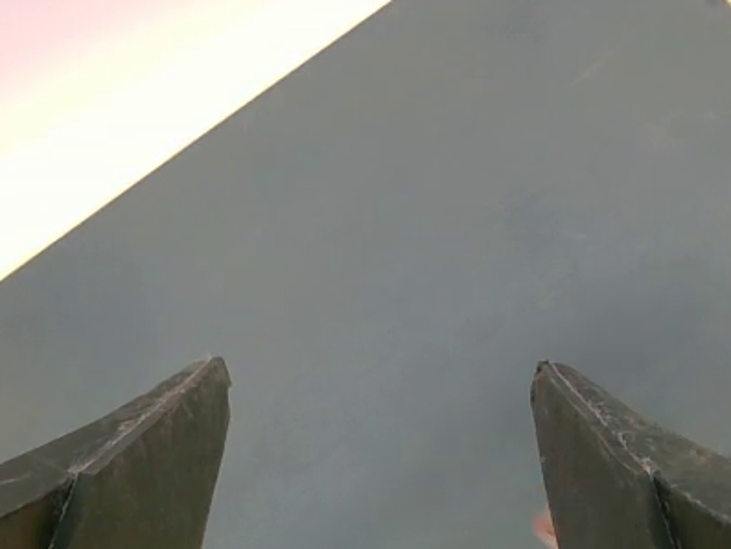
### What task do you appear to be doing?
I can't tell what the task is, as my gripper is open with nothing between its fingers.

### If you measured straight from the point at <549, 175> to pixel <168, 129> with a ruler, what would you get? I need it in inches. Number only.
8.3

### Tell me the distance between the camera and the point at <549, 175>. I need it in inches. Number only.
13.1

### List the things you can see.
I see two dark gripper fingers, a plain grey surface, a bright whitish area and a small blurry pinkish patch.

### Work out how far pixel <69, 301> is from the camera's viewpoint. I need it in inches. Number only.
14.1

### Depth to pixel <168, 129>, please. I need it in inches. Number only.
16.1

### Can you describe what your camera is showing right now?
My two dark, scuffed gripper fingers are apart in front of a plain grey surface, with a bright, overexposed area at the top left and a small pinkish patch at the bottom edge.

